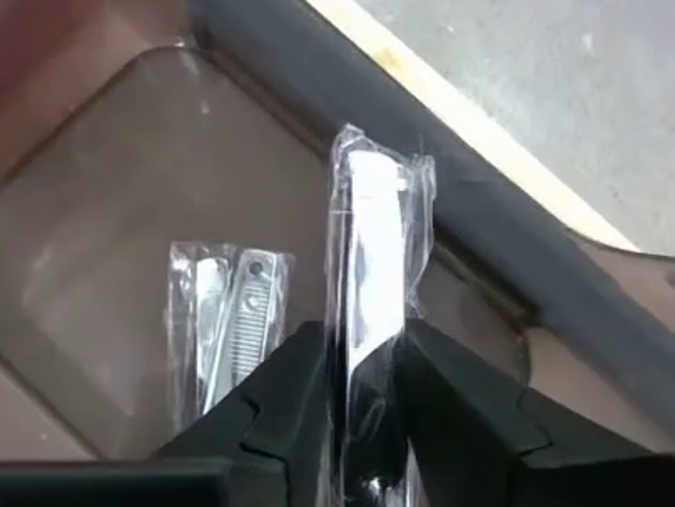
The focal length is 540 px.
> From where this photo was taken, how far away is the grey rectangular plastic bin seen at [76, 278] in cm? Round it. Use a full sentence.
In camera coordinates, the grey rectangular plastic bin seen at [76, 278] has a depth of 17 cm.
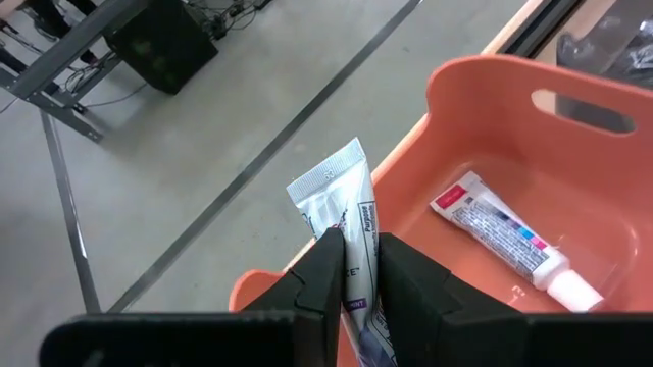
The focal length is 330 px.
> From where this photo was taken, how far away is the point at [110, 38] in cm? Round it. Use a full sentence.
In camera coordinates, the point at [110, 38] has a depth of 182 cm.
